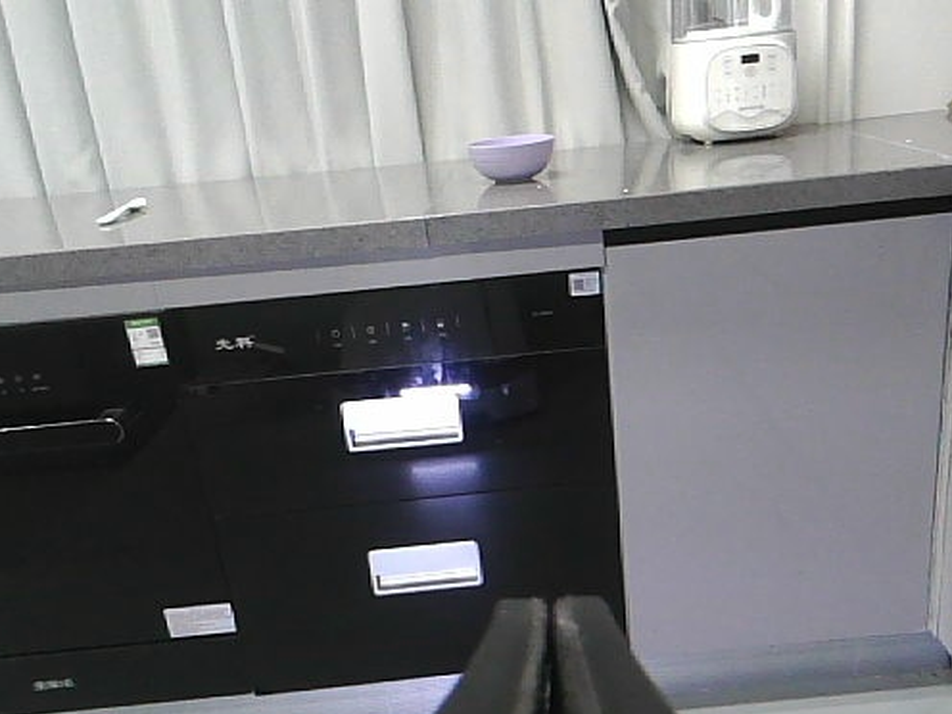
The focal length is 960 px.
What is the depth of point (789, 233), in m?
1.25
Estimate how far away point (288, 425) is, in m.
1.33
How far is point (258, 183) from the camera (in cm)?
169.8
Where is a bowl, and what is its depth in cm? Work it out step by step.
Position in the image: (511, 158)
Edges: (471, 158), (547, 158)
Apparent size = 547 - 471 = 76 px
Physical size ~ 11.2 cm
Depth = focal length * physical size / apparent size = 960 * 11.2 / 76 = 141.5 cm
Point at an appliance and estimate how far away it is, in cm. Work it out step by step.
Position in the image: (734, 47)
Edges: (668, 71), (793, 71)
Apparent size = 793 - 668 = 125 px
Physical size ~ 21.5 cm
Depth = focal length * physical size / apparent size = 960 * 21.5 / 125 = 165.1 cm
